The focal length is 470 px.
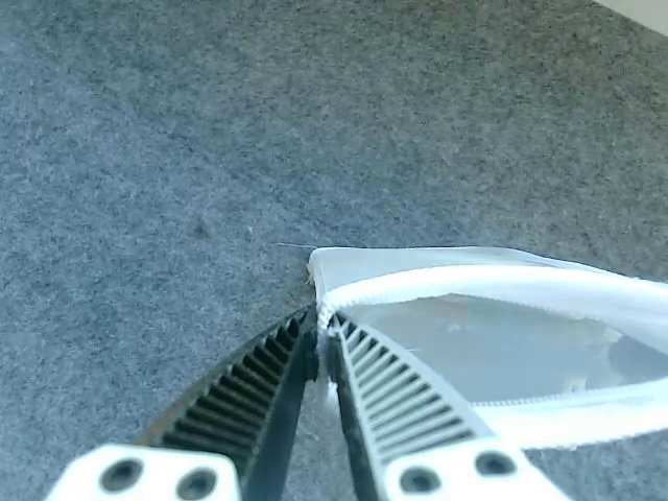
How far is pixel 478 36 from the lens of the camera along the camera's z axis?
0.387 meters

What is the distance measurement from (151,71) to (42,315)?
0.632 feet

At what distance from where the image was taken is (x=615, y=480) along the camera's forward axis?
0.943 ft

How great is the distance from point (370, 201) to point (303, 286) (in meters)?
0.079

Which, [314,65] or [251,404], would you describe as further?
[314,65]

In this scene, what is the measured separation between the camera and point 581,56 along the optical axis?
15.24 inches

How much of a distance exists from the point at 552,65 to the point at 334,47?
0.177 meters

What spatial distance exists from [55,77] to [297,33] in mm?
185

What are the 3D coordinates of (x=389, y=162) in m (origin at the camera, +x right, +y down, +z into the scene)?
(0.042, -0.075, 0.346)

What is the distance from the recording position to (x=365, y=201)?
33.5cm

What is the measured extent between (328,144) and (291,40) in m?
0.097

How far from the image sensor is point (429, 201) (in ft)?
1.112

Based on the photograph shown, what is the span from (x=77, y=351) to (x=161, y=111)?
0.177 m

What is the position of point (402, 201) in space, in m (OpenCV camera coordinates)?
(0.050, -0.044, 0.338)

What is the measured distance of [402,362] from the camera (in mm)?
110

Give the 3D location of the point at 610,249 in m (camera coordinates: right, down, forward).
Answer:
(0.198, -0.010, 0.337)

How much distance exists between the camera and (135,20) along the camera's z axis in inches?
14.53

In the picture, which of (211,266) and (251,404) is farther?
(211,266)

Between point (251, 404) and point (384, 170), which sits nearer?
point (251, 404)

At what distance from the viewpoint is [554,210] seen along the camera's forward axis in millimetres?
344

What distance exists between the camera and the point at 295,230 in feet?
1.065
